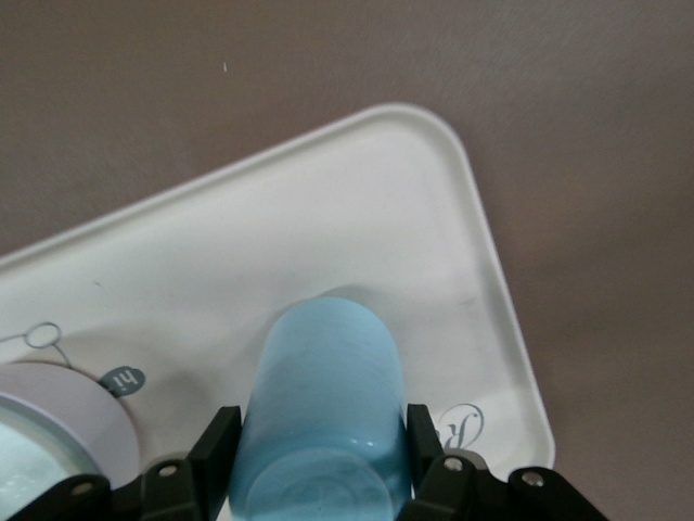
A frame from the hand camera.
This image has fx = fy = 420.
Prompt: Is the surface at 398,30 more distant from the camera than 10 centimetres?
Response: yes

Prompt: What's the distance to the surface at 215,281 from the camera position?
Response: 20.6 centimetres

Prompt: distance from camera to the surface at 648,293?
Response: 21.4 centimetres

Prompt: Q: distance between the surface at 215,281 and the surface at 21,263?
Response: 9.4 centimetres

Prompt: Please compute the straight-line distance between the surface at 445,210 and the surface at 398,30.
Response: 8.2 centimetres

Prompt: Tell me the distance from the viewpoint to the surface at 465,249.
Response: 20.5 centimetres

Prompt: Okay, the surface at 21,263 versus the surface at 446,452: which one's closer to the camera?
Response: the surface at 446,452

